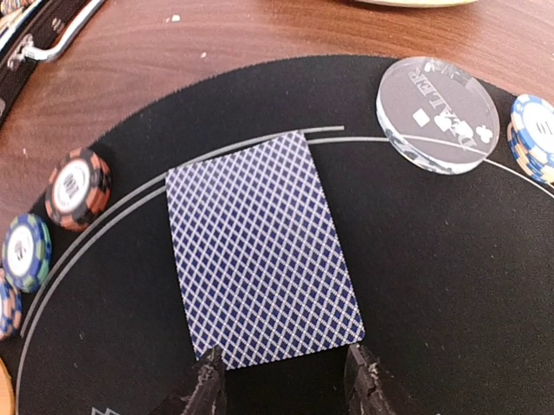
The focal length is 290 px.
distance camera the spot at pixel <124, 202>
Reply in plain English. Roughly 4.8 inches from the viewpoint.
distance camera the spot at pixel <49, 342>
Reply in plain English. Roughly 4.1 inches from the viewpoint.
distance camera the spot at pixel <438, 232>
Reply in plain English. Roughly 4.1 inches from the viewpoint.
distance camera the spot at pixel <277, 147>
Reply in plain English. Roughly 4.7 inches from the viewpoint.
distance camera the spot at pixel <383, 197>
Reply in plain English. Roughly 4.4 inches from the viewpoint.
